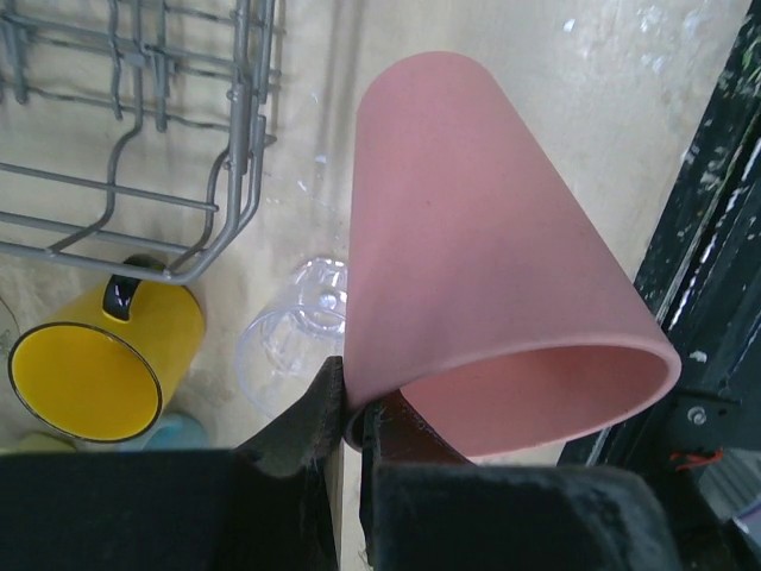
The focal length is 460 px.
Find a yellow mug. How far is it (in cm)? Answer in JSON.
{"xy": [99, 369], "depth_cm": 32.3}
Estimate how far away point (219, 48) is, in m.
0.266
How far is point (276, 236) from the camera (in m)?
0.320
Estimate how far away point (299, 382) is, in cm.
37.3
